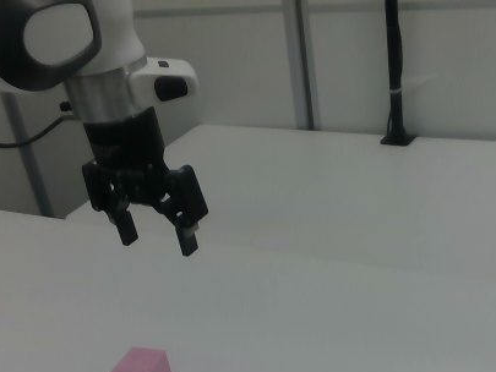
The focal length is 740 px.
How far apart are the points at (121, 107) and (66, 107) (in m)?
0.067
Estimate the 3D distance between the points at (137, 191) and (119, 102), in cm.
10.5
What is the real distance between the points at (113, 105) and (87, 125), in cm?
6.2
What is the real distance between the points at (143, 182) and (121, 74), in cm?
12.4
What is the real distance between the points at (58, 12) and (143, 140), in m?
0.161
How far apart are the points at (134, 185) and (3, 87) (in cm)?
18.1
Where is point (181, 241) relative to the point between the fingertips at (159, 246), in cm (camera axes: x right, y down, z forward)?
3.2, -0.3, -4.2
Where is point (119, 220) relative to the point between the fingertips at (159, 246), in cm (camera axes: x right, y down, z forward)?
-4.7, -3.0, -0.2
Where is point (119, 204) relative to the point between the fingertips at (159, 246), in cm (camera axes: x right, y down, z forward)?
-4.1, -4.5, -2.6
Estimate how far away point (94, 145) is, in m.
0.768
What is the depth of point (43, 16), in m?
0.624
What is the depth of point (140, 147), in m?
0.764
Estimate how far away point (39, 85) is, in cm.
65.2
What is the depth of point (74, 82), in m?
0.719
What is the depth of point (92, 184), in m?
0.843
